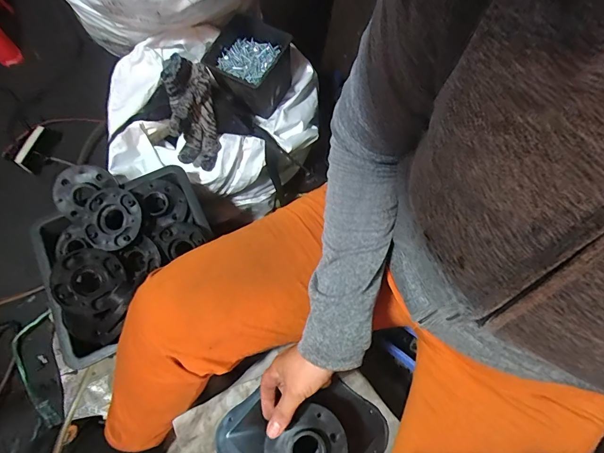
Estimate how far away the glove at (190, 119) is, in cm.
65.4
